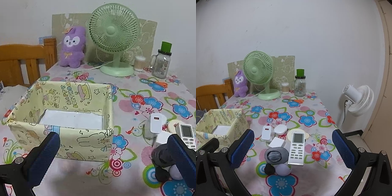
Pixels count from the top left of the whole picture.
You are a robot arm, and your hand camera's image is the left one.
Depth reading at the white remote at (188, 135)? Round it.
0.26 m.
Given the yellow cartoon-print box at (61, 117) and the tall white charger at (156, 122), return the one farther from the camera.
The yellow cartoon-print box.
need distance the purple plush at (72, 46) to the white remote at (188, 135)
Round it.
0.62 m.
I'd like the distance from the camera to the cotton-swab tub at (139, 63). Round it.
0.65 m.
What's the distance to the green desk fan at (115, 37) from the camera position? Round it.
0.46 m.
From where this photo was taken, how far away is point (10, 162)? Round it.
0.22 m.
